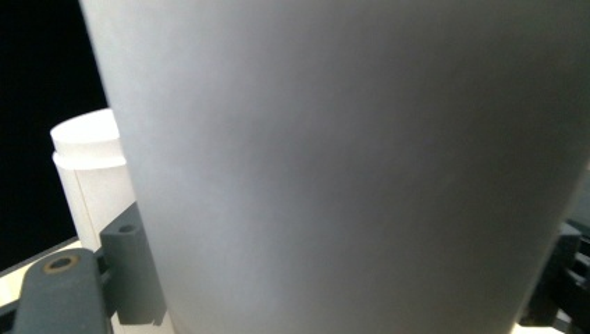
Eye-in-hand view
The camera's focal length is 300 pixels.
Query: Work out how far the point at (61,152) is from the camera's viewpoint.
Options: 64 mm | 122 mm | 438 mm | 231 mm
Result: 122 mm
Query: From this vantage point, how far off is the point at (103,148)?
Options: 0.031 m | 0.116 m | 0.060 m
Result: 0.116 m
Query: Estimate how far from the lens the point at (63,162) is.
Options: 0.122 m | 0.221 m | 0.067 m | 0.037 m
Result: 0.122 m
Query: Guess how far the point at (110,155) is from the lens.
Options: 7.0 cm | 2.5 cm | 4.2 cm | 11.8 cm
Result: 11.8 cm
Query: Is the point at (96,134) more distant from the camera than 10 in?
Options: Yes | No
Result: No
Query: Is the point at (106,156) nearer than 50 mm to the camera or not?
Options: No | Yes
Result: No
